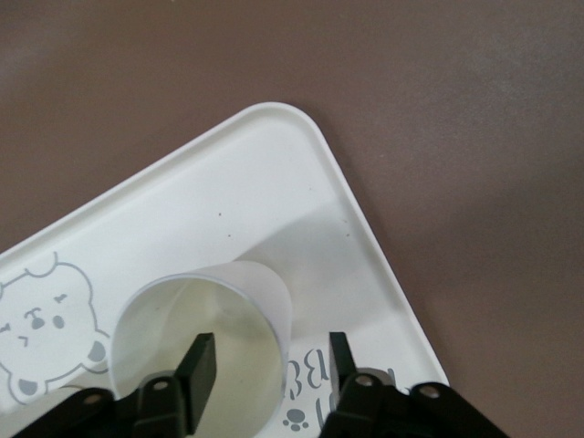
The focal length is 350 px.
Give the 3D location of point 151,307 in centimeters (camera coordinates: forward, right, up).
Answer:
(17.7, -7.2, -4.4)

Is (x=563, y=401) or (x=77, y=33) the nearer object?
(x=563, y=401)

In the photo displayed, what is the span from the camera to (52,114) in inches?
9.45

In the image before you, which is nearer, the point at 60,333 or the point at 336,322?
the point at 336,322

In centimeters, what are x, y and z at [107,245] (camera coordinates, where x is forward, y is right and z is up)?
(24.0, -12.8, -1.7)

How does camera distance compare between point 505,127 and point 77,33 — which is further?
point 77,33

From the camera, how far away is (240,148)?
220mm

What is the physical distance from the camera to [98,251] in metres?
0.24

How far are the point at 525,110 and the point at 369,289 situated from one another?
0.14 meters

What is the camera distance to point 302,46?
0.695 ft

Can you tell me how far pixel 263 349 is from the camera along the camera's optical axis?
21.4 centimetres

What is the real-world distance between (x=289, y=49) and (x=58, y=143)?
0.557ft

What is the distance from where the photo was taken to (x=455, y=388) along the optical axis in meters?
0.21

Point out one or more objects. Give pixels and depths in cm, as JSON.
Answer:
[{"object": "cup", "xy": [196, 318], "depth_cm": 21.2}, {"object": "tray", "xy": [227, 201], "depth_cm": 22.4}]

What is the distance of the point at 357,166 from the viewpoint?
0.21m

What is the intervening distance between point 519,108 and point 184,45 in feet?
0.67

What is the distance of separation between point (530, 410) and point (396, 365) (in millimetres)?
81

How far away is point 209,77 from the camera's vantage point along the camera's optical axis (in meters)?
0.22
